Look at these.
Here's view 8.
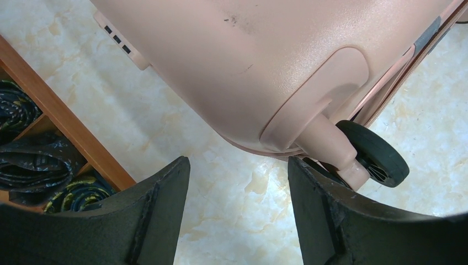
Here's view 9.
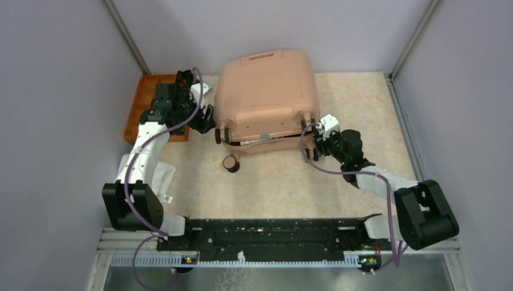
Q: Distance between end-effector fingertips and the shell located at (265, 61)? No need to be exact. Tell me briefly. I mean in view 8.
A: I'd put it at 6 cm.
